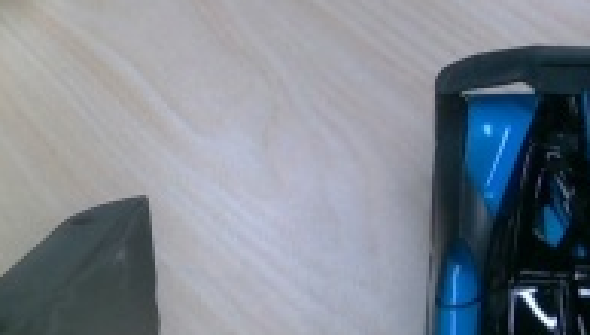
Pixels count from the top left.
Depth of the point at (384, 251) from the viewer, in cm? 16.7 centimetres
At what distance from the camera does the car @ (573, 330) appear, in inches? 4.6 inches
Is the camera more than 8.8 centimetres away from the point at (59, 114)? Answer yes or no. Yes
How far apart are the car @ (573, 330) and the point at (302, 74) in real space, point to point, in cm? 11.7 centimetres
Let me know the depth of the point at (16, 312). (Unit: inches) 2.7 inches
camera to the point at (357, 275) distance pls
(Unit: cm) 16.4 centimetres
